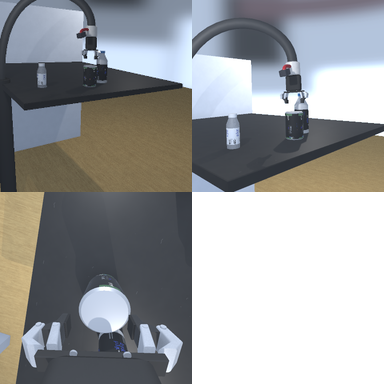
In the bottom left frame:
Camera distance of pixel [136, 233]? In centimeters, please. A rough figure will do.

22

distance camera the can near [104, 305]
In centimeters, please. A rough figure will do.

15

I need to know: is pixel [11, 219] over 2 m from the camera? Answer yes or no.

no

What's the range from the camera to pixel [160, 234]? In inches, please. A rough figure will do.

9

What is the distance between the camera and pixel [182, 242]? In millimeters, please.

225

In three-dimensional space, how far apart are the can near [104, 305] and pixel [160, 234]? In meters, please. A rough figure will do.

0.19

